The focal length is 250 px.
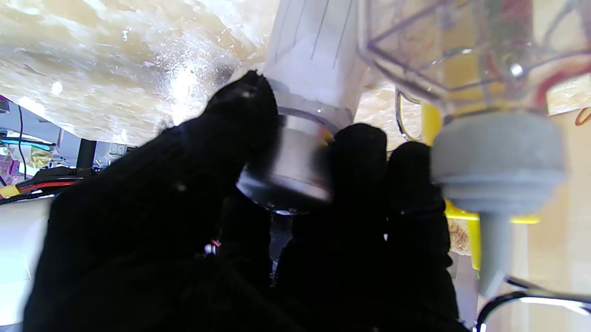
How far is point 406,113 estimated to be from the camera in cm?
35.2

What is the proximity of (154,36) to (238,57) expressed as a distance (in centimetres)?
7.2

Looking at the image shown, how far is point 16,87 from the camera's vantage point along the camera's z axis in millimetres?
350

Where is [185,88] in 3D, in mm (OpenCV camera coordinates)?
(-136, -104, 319)

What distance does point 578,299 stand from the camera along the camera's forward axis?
271mm

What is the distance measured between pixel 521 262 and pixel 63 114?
773 millimetres

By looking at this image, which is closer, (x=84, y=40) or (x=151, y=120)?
(x=84, y=40)

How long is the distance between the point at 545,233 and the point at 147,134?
0.719 metres

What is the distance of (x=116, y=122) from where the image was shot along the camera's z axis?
497mm

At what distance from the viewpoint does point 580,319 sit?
26.8cm

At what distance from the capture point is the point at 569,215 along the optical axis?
0.296 m

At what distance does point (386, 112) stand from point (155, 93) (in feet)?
1.040

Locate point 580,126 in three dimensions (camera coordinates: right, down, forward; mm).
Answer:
(360, -55, 308)

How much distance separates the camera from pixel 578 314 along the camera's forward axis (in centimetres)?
27.0

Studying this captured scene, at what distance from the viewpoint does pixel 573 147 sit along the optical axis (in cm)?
30.9

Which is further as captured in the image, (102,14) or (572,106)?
(572,106)

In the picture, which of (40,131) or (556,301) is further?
(40,131)

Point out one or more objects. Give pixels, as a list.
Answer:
- white shaker [314,68]
